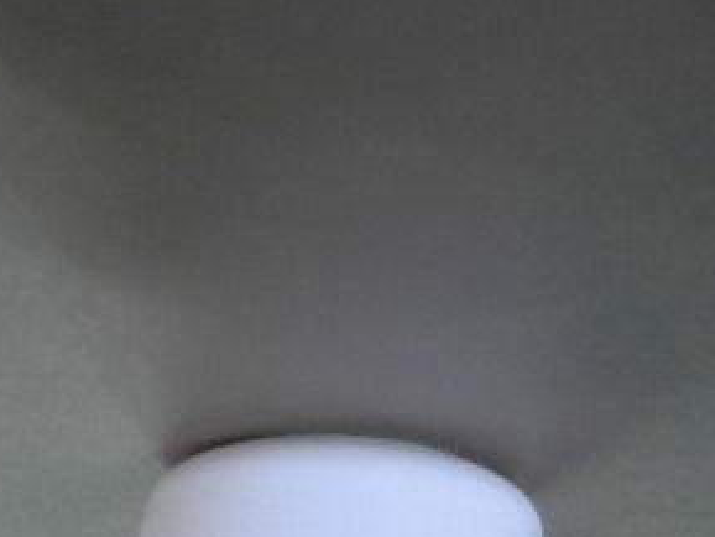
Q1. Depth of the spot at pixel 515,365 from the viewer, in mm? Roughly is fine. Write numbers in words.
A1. one hundred thirty millimetres

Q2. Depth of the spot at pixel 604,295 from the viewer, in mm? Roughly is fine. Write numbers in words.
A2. one hundred twelve millimetres

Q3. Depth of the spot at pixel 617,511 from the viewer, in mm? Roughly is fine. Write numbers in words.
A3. one hundred eighty millimetres

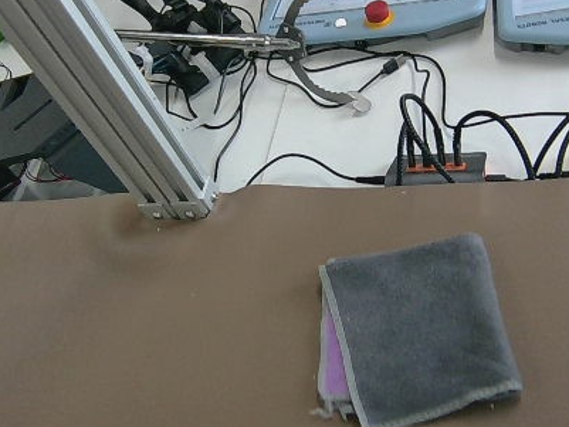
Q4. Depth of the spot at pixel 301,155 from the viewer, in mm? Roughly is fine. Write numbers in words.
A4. seven hundred forty millimetres

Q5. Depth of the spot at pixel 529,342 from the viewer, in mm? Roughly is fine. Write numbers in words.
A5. four hundred thirty-seven millimetres

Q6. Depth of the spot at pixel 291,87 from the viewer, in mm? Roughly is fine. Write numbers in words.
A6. eight hundred eighteen millimetres

